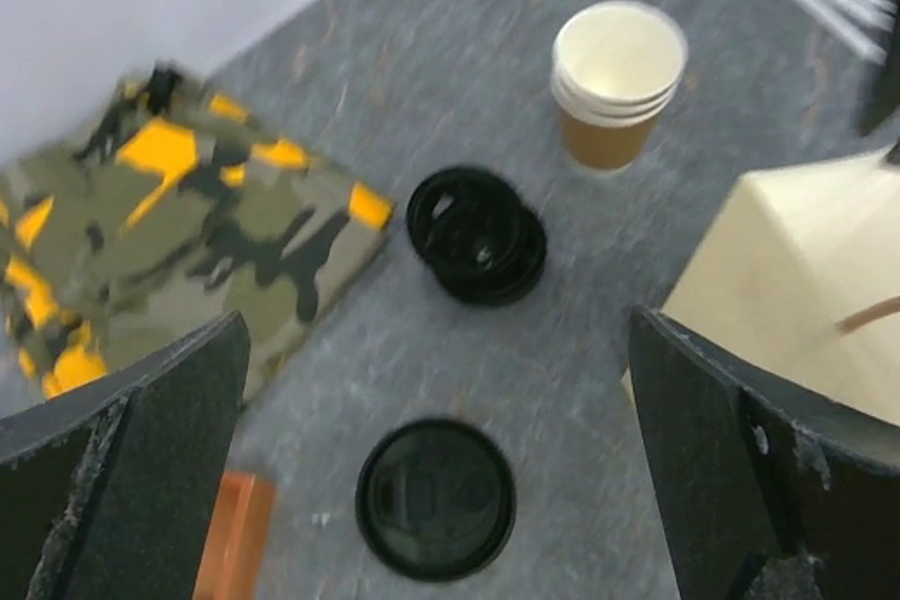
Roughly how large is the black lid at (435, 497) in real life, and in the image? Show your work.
Real span ~ 8.3 cm
Opposite edges: (435, 418), (435, 580)
Span in pixels = 580 - 418 = 162 px
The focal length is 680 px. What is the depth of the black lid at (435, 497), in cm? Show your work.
Depth = focal length * real span / span in pixels = 680 * 8.3 / 162 = 34.8 cm
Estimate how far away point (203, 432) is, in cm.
12.3
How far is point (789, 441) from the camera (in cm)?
8.1
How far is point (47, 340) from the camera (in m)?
0.524
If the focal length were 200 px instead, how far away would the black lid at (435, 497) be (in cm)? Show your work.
Depth = focal length * real span / span in pixels = 200 * 8.3 / 162 = 10.2 cm
